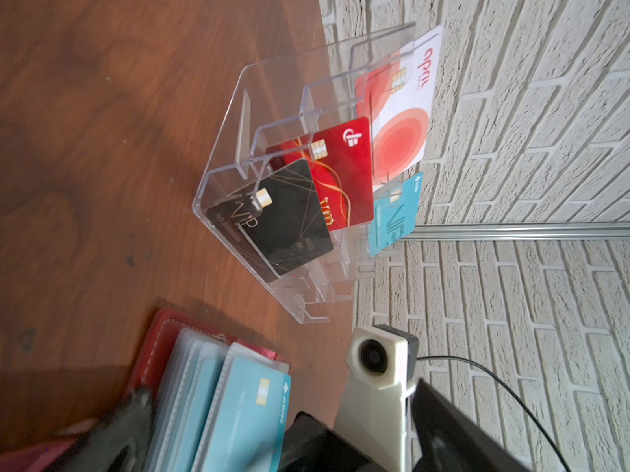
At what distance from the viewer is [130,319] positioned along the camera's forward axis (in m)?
0.087

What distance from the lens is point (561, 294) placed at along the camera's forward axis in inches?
29.21

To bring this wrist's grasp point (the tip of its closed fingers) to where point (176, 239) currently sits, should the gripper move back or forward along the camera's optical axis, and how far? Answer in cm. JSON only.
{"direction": "forward", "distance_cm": 1.8}

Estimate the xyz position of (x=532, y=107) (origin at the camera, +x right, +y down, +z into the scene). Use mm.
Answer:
(368, -206, 514)

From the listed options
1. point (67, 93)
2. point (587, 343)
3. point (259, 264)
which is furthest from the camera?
point (587, 343)

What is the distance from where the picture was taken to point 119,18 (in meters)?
0.086

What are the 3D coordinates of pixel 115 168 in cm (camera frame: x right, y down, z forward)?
(-6.7, -2.1, 8.3)

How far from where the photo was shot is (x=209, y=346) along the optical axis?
100 mm

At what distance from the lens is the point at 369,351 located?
184mm

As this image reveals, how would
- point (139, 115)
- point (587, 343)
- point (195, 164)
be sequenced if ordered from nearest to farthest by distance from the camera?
point (139, 115), point (195, 164), point (587, 343)

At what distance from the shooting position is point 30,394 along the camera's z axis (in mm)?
58

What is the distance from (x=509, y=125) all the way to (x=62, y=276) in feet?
2.209

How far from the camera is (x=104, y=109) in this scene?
0.262 feet

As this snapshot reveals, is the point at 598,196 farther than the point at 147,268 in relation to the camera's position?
Yes

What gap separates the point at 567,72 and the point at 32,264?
0.649 m

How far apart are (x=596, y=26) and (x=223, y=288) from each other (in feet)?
1.889

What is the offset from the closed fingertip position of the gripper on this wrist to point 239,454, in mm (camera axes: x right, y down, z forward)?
(-19, 31, 13)

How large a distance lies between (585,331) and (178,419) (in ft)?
3.028

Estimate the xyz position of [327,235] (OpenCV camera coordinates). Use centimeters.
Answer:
(0.7, 0.1, 17.9)

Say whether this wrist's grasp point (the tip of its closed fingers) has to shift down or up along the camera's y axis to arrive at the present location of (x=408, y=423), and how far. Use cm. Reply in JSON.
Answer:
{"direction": "down", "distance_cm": 31.2}

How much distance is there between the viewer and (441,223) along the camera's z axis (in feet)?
2.805

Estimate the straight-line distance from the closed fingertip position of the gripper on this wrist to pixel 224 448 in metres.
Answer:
0.033

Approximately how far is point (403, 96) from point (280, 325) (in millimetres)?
181

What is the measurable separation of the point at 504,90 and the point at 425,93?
0.420 metres

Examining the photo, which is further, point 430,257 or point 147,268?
point 430,257

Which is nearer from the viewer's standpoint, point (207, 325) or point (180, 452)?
point (180, 452)

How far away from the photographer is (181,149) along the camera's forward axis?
0.113 m
